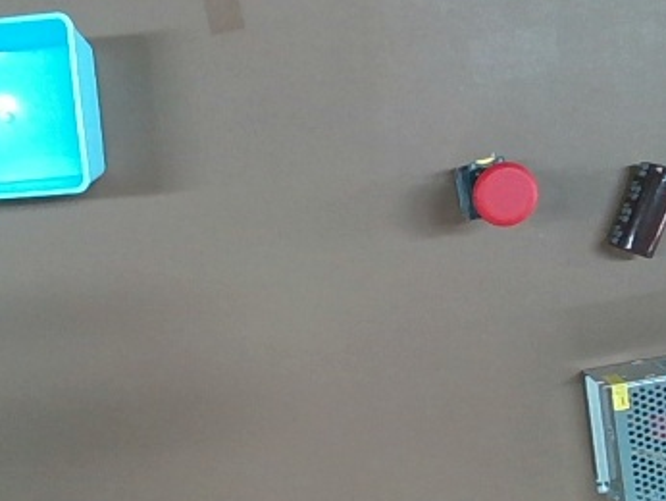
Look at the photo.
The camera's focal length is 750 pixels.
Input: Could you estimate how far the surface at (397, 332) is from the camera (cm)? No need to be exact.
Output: 55 centimetres
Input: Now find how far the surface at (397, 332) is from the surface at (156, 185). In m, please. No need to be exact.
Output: 0.20 metres
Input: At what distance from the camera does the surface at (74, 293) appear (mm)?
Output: 529 millimetres
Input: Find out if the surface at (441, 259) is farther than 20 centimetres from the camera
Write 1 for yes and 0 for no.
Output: 1
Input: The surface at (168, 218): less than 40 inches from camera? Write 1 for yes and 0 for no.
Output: 1
